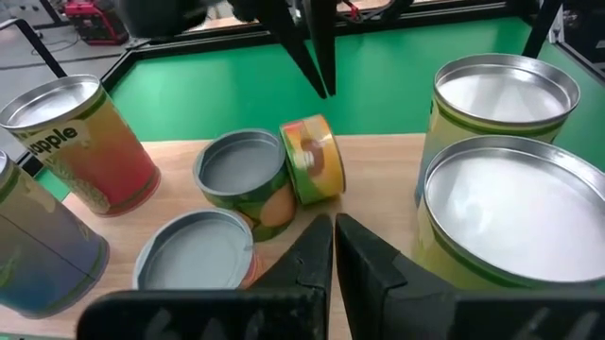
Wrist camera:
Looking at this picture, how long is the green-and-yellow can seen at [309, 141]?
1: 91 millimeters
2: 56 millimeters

2: 56 millimeters

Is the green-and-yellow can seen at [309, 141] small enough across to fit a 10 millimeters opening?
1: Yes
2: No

2: No

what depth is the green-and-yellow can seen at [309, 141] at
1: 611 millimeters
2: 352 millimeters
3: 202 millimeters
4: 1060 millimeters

3: 202 millimeters

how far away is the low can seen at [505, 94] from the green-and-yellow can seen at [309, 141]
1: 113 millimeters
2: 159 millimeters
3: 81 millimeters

1: 113 millimeters

